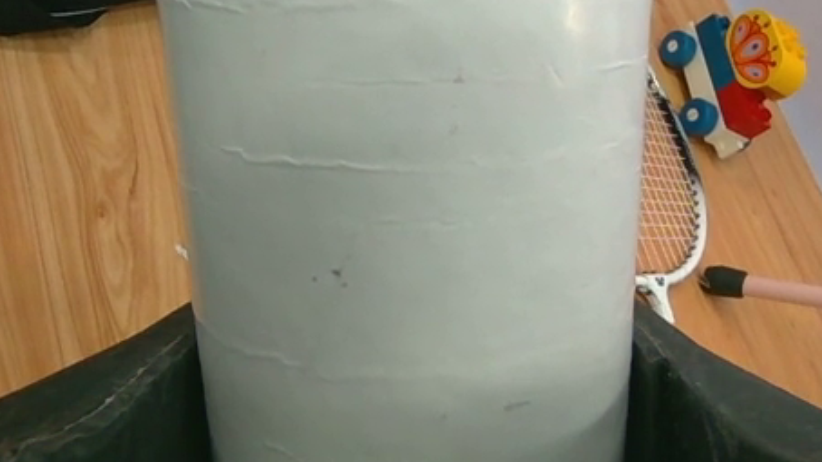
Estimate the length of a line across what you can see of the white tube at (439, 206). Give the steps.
Real size ~ 5.0 cm
Endpoints: (189, 206), (636, 206)
Size in the image = 636 - 189 = 447 px
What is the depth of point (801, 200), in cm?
66.5
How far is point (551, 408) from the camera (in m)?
0.087
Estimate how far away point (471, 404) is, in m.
0.082
